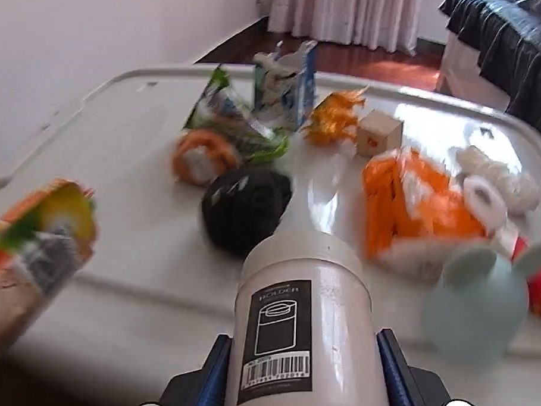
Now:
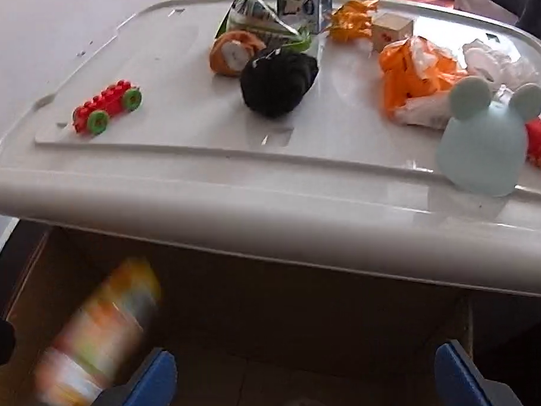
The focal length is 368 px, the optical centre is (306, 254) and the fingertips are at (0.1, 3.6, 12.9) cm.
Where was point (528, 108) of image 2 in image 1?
[532, 264]
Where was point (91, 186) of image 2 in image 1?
[35, 326]
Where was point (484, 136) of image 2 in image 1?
[480, 307]
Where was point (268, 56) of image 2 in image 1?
[231, 190]
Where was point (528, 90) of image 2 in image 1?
[535, 250]
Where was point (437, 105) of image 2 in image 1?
[426, 251]
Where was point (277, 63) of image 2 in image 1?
[240, 201]
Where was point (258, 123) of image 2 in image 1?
[221, 260]
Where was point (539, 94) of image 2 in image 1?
out of view
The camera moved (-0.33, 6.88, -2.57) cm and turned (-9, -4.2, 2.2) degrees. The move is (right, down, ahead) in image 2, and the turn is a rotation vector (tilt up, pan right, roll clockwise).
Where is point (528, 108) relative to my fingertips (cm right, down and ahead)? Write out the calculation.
Match in image 1: (532, 264)
Lens distortion: too large to triangulate
Estimated depth ≈ 19.3 cm
Right of the camera ≈ 14.4 cm
Down from the camera ≈ -9.5 cm
Offset = (right, down, depth) − fingertips = (14.4, -9.5, 19.3) − (0.1, 3.6, 12.9) = (14.3, -13.1, 6.4) cm
Would the fingertips close on that exact spot? no
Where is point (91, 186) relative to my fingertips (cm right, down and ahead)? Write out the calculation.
Match in image 1: (35, 326)
Lens distortion: too large to triangulate
Estimated depth ≈ 22.3 cm
Right of the camera ≈ -15.0 cm
Down from the camera ≈ -4.8 cm
Offset = (right, down, depth) − fingertips = (-15.0, -4.8, 22.3) − (0.1, 3.6, 12.9) = (-15.1, -8.4, 9.4) cm
Would the fingertips close on that exact spot? no
